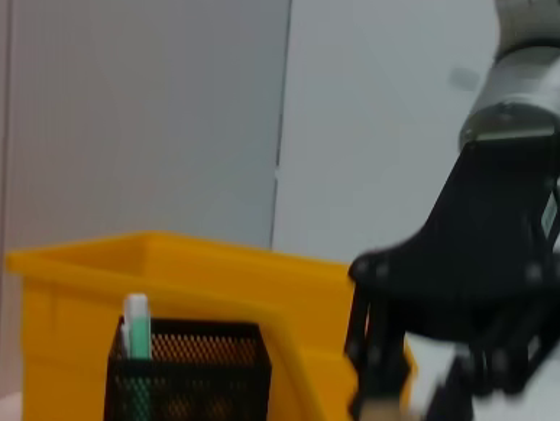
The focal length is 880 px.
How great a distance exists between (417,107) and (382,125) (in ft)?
0.14

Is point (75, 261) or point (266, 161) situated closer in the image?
point (75, 261)

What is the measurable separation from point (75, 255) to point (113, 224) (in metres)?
0.15

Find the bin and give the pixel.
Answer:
(152,279)

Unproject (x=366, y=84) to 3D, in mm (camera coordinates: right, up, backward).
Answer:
(92, 133, -927)

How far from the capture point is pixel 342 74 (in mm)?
937

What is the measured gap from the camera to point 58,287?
0.52 m

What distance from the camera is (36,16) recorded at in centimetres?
61.5

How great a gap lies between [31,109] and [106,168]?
9.6cm

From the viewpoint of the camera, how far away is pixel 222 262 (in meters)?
0.61

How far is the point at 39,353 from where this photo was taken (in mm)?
533

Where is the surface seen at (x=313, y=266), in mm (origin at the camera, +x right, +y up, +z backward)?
(22, -37, -583)

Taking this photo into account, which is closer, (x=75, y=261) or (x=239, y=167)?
(x=75, y=261)

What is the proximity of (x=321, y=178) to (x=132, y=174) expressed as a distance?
277 millimetres

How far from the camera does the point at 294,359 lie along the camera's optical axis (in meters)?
0.44

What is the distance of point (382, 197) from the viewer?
931 mm

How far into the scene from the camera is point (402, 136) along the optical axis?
91.6 cm

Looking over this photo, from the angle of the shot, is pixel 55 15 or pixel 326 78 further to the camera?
pixel 326 78
